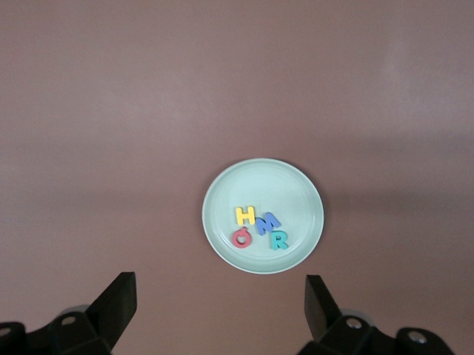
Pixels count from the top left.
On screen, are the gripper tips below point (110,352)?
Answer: no
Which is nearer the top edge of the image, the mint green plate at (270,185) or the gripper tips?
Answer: the mint green plate at (270,185)
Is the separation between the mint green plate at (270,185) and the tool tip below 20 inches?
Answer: yes
